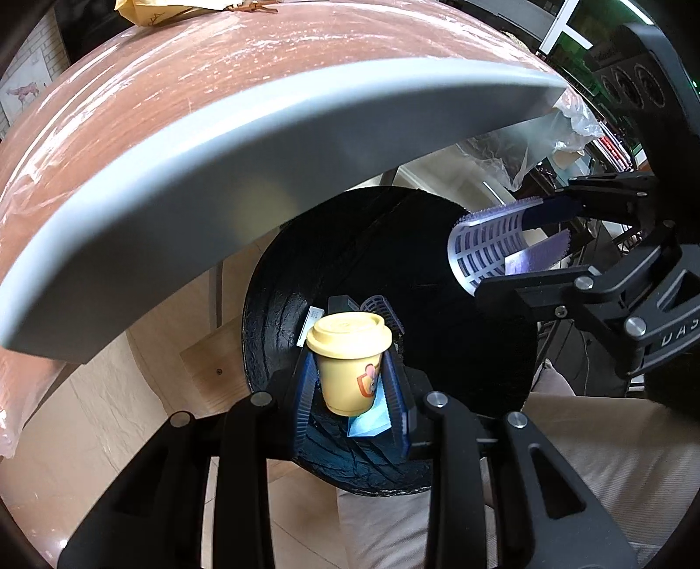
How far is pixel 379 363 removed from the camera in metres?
0.10

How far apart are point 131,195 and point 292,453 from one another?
0.238 ft

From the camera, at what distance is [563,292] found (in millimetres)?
62

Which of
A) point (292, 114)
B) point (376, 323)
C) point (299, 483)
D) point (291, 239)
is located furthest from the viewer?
point (299, 483)

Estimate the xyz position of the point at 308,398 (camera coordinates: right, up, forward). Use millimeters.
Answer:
(-14, -40, 89)

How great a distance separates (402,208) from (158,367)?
0.87 metres

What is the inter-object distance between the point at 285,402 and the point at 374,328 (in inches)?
1.58

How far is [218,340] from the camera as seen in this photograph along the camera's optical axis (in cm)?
39.8

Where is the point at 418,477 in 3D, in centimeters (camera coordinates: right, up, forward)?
(5.0, -13.5, 15.0)

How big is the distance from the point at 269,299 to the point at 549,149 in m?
0.44

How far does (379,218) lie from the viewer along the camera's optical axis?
0.19 m

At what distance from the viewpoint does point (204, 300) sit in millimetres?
795

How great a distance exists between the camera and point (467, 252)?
10.9 cm

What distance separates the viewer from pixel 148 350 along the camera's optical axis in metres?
0.69

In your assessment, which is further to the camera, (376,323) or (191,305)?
(191,305)

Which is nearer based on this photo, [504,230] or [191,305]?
[504,230]

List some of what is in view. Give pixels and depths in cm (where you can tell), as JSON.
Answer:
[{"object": "blue packet", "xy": [367, 424]}, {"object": "yellow bag", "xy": [145, 8]}, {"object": "black-lined trash bin", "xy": [267, 306], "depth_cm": 16.4}, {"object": "small yellow lidded cup", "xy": [347, 367], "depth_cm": 9.1}]

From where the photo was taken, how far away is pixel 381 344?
93 mm
